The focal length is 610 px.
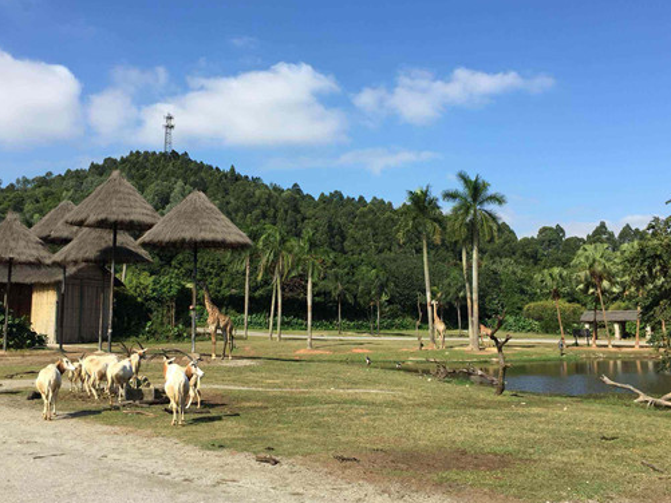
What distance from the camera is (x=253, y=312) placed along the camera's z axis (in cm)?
7684

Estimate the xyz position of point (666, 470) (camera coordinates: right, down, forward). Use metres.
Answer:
(5.04, 3.34, 9.42)

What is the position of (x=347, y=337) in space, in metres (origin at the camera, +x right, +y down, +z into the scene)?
(1.17, 8.44, 60.04)

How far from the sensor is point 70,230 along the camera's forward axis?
133 feet

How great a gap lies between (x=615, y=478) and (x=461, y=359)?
27.2 metres

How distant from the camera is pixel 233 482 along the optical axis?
26.6ft

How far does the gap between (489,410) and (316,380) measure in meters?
6.98

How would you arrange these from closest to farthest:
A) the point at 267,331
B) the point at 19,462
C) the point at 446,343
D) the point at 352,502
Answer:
the point at 352,502 < the point at 19,462 < the point at 446,343 < the point at 267,331

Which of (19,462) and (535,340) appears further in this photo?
(535,340)

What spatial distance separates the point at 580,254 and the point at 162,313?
41136mm

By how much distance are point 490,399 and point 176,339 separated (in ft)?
88.0

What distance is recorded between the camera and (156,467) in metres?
8.78

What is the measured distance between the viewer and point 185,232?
24.9 m

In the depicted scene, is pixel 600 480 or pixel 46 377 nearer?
pixel 600 480

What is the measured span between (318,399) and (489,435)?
5.75 m

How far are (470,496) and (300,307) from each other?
69649 millimetres

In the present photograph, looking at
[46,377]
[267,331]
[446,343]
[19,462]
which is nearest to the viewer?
[19,462]

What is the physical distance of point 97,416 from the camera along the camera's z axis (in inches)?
510

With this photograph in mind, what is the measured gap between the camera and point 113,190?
1065 inches

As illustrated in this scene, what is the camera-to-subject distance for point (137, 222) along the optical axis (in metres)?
26.2

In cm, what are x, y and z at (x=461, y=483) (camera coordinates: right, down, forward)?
(171, 316, 838)

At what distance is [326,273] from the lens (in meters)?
75.2

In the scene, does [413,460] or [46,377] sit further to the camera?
[46,377]
